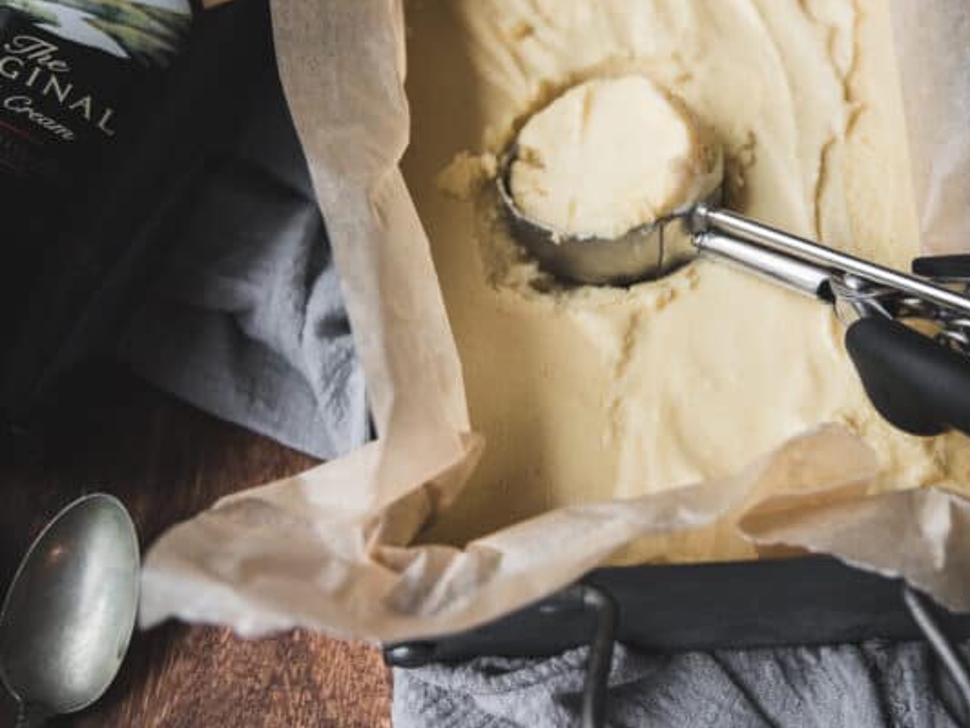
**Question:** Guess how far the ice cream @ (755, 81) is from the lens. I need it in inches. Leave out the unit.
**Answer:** 22.7

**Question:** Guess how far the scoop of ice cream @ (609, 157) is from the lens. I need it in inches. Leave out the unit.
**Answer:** 21.8

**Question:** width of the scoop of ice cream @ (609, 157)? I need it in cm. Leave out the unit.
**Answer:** 5.2

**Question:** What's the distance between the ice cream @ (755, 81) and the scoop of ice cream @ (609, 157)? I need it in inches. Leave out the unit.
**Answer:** 1.9

